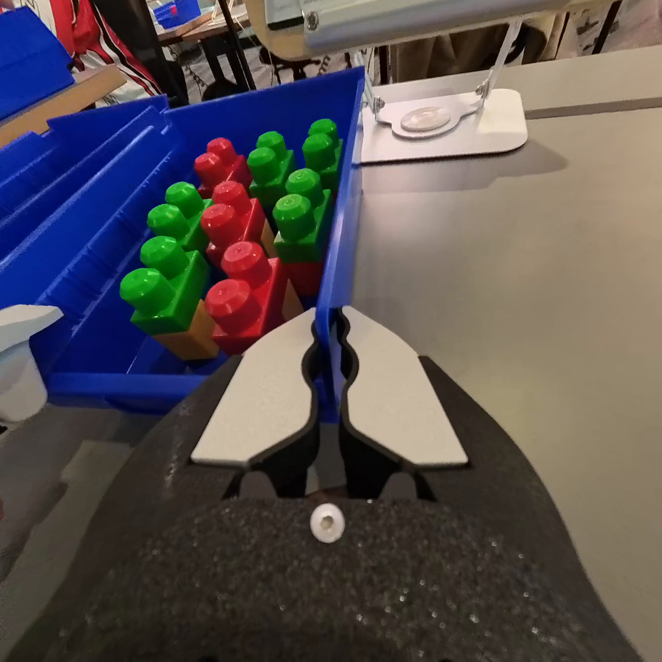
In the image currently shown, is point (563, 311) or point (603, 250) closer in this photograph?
point (563, 311)

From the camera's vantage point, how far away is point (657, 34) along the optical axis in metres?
1.932

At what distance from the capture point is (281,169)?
24.6 cm

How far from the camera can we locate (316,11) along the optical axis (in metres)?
0.236

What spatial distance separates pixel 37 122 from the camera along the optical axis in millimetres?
496

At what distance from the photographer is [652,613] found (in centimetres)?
11.1

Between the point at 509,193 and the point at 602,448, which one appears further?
the point at 509,193

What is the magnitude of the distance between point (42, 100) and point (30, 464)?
0.684 m

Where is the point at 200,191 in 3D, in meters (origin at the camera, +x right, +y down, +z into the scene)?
(-0.126, -0.135, 0.269)

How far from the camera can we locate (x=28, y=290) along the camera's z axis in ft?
0.581

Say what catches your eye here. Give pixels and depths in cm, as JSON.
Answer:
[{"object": "bench", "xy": [519, 286], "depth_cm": 20.8}]

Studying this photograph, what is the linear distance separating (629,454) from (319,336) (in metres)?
0.169

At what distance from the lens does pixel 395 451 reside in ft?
0.215

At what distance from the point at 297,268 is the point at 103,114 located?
384 millimetres

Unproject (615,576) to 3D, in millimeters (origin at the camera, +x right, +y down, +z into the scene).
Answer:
(122, 105, 119)

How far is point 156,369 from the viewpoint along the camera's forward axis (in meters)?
0.224

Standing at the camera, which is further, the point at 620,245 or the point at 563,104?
the point at 563,104

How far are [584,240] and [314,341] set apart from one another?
25.0 cm
